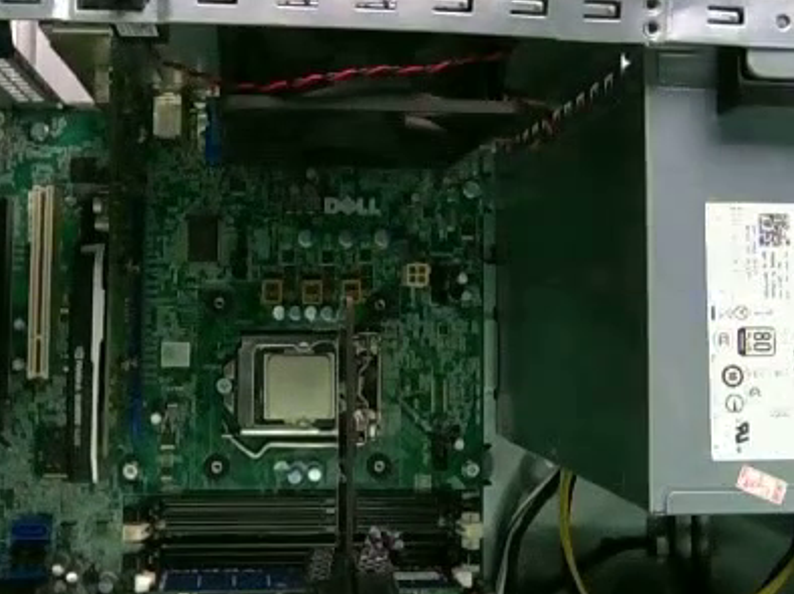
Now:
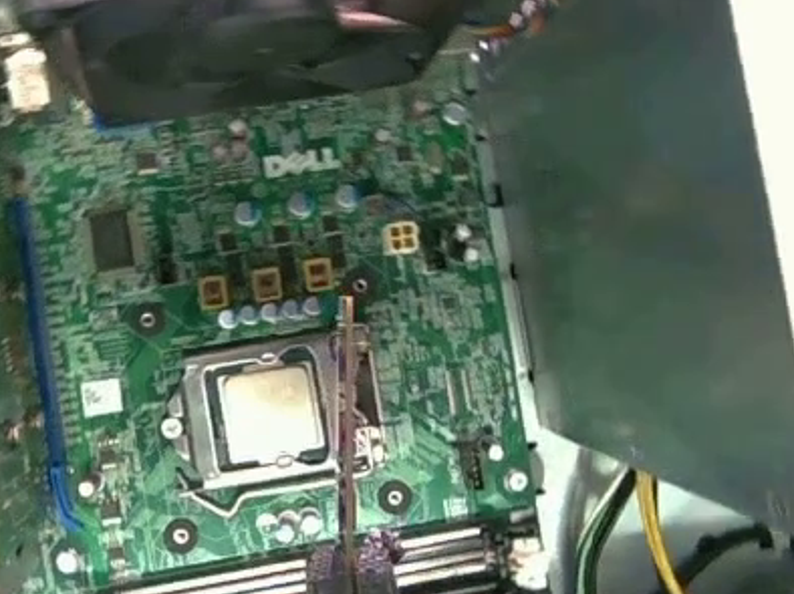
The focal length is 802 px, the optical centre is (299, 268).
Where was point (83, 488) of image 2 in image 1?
[154, 418]
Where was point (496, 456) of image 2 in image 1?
[459, 448]
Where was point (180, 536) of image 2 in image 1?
[216, 467]
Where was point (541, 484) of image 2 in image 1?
[489, 475]
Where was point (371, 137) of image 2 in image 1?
[407, 197]
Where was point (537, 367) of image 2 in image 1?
[500, 388]
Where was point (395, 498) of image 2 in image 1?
[379, 466]
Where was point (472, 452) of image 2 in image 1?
[442, 442]
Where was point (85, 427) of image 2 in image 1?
[160, 374]
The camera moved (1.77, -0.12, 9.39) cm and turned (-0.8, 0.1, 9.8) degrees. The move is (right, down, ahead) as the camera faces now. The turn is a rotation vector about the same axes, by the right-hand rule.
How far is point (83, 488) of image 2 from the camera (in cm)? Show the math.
Match in image 1: (154, 418)
Lens distortion: small
Corrected for the turn = (154, 418) rotated by (0.8, -0.1, -9.8) degrees = (180, 429)
Disparity in x = 180 - 83 = 97 px
Pixels from centre = 180 - 299 = -119 px
Depth = (focal length · move right - pixels from centre · move ahead) / disparity = (802 · 1.77 - (-119) · 9.39) / 97 = (1419.54 - (-1117.41)) / 97 = 2536.95 / 97 = 26.2 cm
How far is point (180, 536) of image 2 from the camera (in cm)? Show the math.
Match in image 1: (216, 467)
Lens distortion: small
Corrected for the turn = (216, 467) rotated by (0.8, -0.1, -9.8) degrees = (249, 467)
Disparity in x = 249 - 180 = 69 px
Pixels from centre = 249 - 299 = -50 px
Depth = (focal length · move right - pixels from centre · move ahead) / disparity = (802 · 1.77 - (-50) · 9.39) / 69 = (1419.54 - (-469.5)) / 69 = 1889.04 / 69 = 27.4 cm
